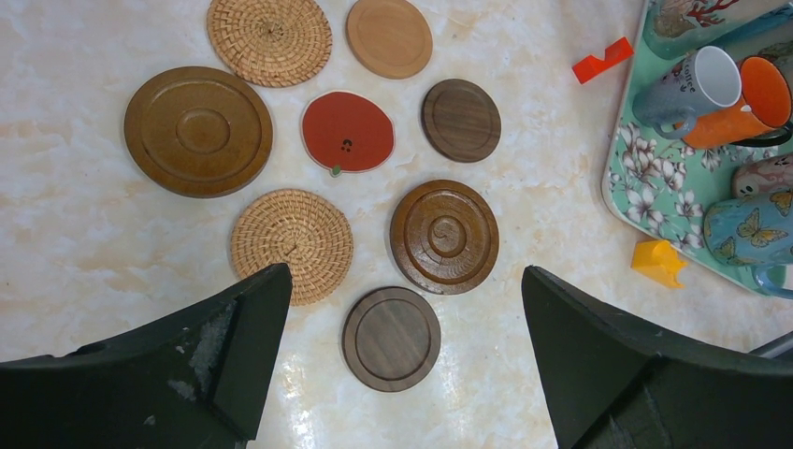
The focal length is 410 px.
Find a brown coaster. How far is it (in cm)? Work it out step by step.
Pixel: (196, 121)
Endpoints: (198, 66), (198, 196)
Size in pixels = 196 − 66 = 130 px
Physical size ≈ 11.0 cm
Depth = focal length × physical size / size in pixels = 410 × 11.0 / 130 = 34.7 cm
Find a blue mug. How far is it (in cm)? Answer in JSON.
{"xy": [747, 222], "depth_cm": 45.8}
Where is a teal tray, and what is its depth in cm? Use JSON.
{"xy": [668, 178], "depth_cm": 50.2}
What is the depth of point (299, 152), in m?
0.359
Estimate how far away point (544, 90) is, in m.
0.465
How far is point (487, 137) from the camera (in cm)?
42.1
